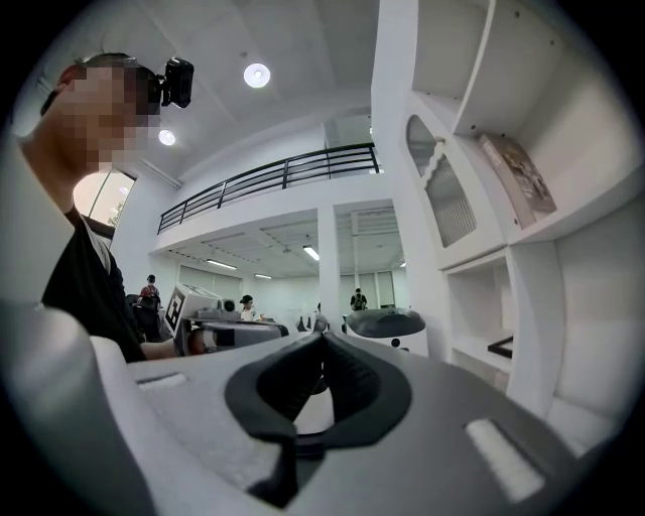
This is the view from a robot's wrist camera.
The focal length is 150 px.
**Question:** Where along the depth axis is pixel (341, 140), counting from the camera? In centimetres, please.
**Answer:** 327.2 centimetres

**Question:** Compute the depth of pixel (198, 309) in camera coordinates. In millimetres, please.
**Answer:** 162 millimetres

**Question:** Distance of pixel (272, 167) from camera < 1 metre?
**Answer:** no

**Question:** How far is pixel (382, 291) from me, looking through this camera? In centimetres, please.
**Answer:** 542.4 centimetres

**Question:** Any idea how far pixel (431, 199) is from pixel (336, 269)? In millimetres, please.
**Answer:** 1352 millimetres

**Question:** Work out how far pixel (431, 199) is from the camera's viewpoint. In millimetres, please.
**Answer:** 470 millimetres

